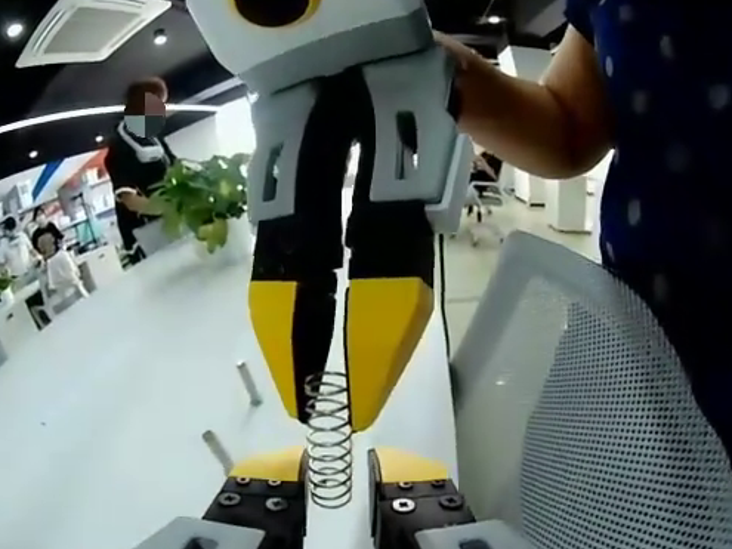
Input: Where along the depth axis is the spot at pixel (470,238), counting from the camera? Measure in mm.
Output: 3549 mm.
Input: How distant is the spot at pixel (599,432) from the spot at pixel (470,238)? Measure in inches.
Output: 142.6 in.
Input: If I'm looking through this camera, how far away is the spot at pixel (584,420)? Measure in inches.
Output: 6.0 in.
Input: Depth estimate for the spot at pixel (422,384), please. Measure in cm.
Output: 31.8 cm.
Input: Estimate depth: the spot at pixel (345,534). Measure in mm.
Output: 169 mm.
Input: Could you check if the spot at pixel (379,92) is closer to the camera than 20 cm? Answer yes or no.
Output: Yes.
